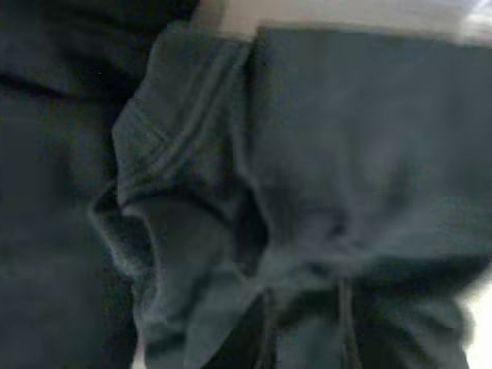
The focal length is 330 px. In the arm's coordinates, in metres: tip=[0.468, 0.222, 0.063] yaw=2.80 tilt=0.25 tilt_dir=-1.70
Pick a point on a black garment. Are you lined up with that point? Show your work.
Black garment: pixel (294, 210)
Spot straight below the gripper: (301, 251)
Gap right in the picture ≈ -0.003 m
Gap up in the picture ≈ 0.016 m
Picture right, in the arm's axes = (cos(yaw), sin(yaw)) = (cos(2.80), sin(2.80)) = (-0.942, 0.335)
Picture up, in the arm's axes = (-sin(yaw), cos(yaw)) = (-0.335, -0.942)
Move = gap right · picture right + gap up · picture up = -0.003 · (-0.942, 0.335) + 0.016 · (-0.335, -0.942) = (-0.003, -0.016) m
Target = tip + move = (0.468, 0.222) + (-0.003, -0.016) = (0.465, 0.206) m
Distance to move = √((-0.003)² + (-0.016)²) = 0.016 m
Lined up (within 0.02 m)? 0.016 < 0.02, so yes
